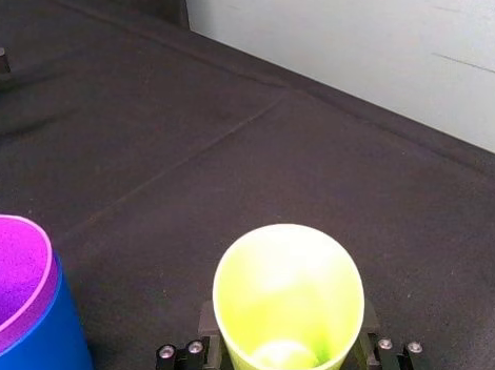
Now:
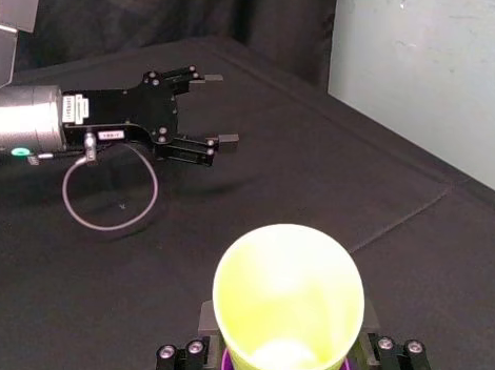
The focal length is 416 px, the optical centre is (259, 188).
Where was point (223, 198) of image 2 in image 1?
[28, 137]
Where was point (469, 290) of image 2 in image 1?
[297, 185]
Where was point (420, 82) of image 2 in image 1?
[281, 8]
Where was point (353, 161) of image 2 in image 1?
[187, 81]
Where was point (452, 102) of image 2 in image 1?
[313, 24]
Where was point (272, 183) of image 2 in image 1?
[89, 114]
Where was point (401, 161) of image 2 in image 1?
[241, 74]
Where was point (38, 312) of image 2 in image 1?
out of view
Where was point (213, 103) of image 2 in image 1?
[33, 45]
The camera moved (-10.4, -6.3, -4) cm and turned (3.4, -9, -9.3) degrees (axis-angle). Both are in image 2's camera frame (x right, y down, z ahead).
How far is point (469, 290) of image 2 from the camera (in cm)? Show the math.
Match in image 1: (297, 185)
Lens distortion: small
With the camera's turn undone = (297, 185) rotated by (-3.4, 9, 9.3) degrees = (362, 222)
Disparity in x = 362 − 469 = -107 px
Pixels from centre = 362 − 259 = 103 px
Depth = (focal length × move right − pixels from centre × move ahead) ÷ disparity = (416 × (-10.4) − 103 × (-4)) ÷ (-107) = (-4326.4 − (-412)) ÷ (-107) = -3914.4 ÷ (-107) = 36.6 cm
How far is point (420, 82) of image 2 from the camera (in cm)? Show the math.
Match in image 1: (281, 8)
Lens distortion: small
With the camera's turn undone = (281, 8) rotated by (-3.4, 9, 9.3) degrees = (373, 43)
Disparity in x = 373 − 420 = -47 px
Pixels from centre = 373 − 259 = 114 px
Depth = (focal length × move right − pixels from centre × move ahead) ÷ disparity = (416 × (-10.4) − 114 × (-4)) ÷ (-47) = (-4326.4 − (-456)) ÷ (-47) = -3870.4 ÷ (-47) = 82.3 cm
